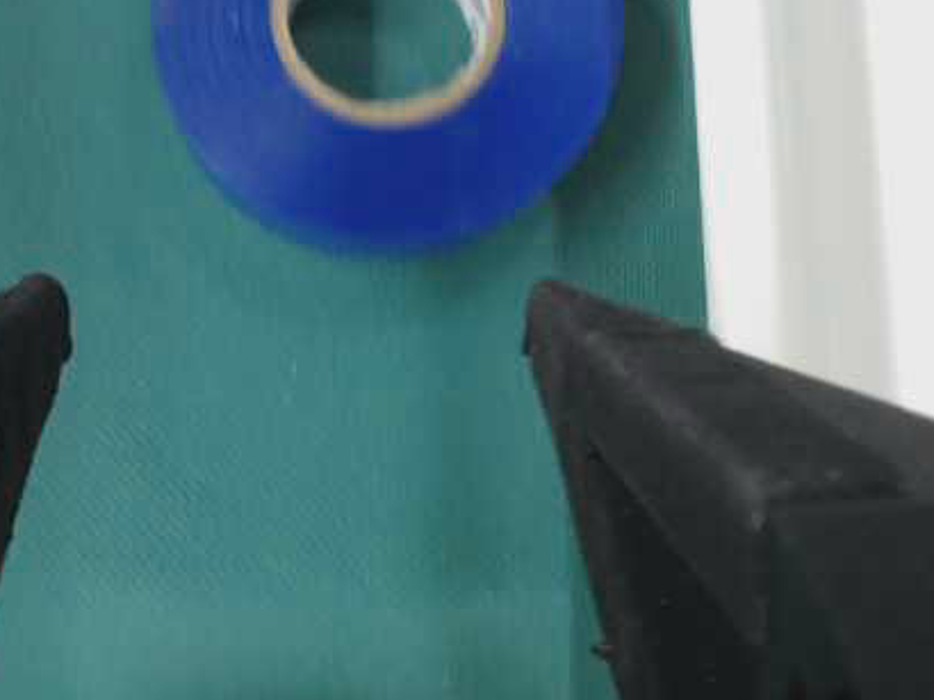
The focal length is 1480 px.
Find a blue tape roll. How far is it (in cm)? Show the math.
Position in the image: (349, 185)
Edge pixels: (158, 23), (620, 23)
Size in pixels = 620 − 158 = 462 px
True size ≈ 7.3 cm
Distance = focal length × true size ÷ size in pixels = 1480 × 7.3 ÷ 462 = 23.4 cm
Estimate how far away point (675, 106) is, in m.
0.250
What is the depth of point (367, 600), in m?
0.235
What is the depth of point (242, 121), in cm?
23.0
